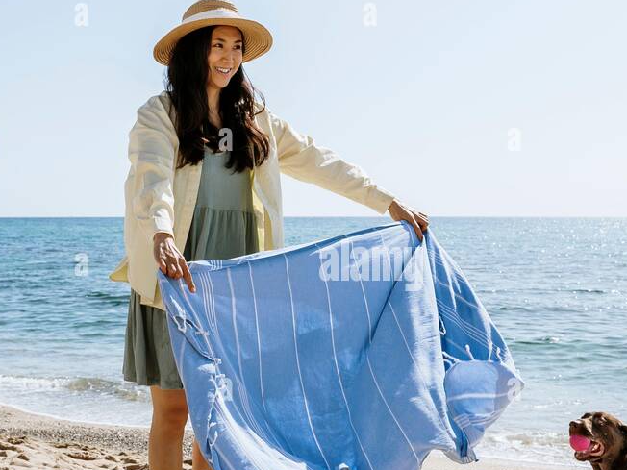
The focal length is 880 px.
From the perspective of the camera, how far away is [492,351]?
12.1 ft

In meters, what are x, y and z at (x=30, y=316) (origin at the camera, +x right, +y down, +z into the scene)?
(-5.63, 1.65, 17.82)

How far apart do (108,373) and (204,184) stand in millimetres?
8204

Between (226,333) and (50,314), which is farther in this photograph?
(50,314)

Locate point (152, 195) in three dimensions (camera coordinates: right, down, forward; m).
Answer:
(-0.60, -0.14, 3.36)

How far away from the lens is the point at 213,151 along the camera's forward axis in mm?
3669

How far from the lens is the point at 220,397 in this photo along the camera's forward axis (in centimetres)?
313

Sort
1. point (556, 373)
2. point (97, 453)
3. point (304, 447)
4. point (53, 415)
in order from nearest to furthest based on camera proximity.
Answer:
point (304, 447), point (97, 453), point (53, 415), point (556, 373)

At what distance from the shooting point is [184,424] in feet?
11.9

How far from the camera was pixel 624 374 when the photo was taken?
37.3ft

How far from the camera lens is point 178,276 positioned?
3.23m

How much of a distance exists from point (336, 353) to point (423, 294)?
0.47m

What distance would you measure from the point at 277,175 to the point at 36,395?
7.18m

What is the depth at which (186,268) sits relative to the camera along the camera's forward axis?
3258mm

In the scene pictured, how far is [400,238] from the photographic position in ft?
12.4

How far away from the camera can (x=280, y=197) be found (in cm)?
383

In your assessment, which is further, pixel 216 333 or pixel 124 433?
pixel 124 433

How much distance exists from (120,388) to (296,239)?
51416 millimetres

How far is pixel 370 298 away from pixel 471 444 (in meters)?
0.72

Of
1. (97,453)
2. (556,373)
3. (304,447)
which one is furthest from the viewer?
(556,373)

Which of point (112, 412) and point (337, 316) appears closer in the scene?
point (337, 316)

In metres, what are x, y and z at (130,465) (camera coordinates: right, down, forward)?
(-1.27, 1.60, 6.05)

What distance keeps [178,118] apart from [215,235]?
493 mm
